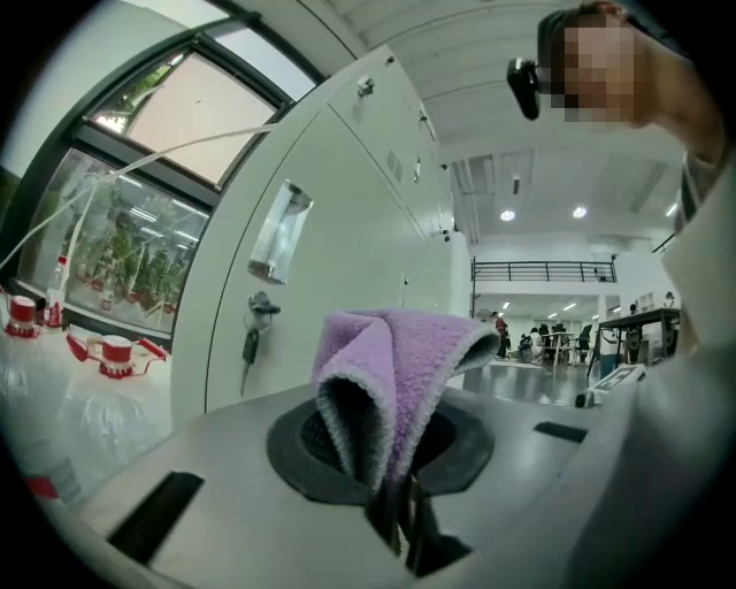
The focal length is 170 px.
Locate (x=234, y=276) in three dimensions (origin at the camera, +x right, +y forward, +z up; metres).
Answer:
(-0.120, 0.129, 0.014)

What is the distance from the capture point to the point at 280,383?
162 mm

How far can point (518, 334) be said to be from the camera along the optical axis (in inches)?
207.58

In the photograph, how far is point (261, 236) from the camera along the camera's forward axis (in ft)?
0.48

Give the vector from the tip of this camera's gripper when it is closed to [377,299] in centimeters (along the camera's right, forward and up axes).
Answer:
(0.5, 20.3, 4.2)

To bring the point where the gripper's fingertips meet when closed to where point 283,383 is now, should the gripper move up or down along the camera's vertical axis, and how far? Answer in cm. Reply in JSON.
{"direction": "down", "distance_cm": 4.6}

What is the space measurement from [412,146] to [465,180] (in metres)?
5.10

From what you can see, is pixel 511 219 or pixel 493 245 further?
pixel 493 245

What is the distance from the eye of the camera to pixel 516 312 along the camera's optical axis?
540.5 cm

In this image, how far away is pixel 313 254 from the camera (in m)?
0.20

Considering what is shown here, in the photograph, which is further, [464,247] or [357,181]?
[464,247]

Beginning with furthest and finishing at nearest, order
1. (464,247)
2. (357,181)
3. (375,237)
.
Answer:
1. (464,247)
2. (375,237)
3. (357,181)

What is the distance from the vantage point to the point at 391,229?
1.147 ft

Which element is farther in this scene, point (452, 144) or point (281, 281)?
point (452, 144)

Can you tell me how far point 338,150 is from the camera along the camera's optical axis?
0.721ft

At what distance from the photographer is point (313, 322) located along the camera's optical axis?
0.20 m

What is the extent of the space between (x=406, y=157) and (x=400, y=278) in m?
0.37

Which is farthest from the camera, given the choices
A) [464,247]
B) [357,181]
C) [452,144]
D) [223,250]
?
[452,144]

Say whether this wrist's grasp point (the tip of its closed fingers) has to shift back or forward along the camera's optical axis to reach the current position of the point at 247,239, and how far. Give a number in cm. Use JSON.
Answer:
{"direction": "forward", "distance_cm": 2.7}

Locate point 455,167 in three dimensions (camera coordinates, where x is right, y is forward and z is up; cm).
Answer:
(227.8, 375.6, 335.7)

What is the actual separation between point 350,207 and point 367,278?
0.12m

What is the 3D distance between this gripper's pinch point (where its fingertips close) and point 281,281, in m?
0.13

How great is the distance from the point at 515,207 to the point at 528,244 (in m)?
1.74

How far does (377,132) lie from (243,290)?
1.351 ft

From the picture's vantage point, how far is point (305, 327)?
0.626 feet

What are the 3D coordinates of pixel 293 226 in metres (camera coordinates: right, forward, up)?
(-0.085, 0.176, 0.074)

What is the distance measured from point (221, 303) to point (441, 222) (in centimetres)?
80.5
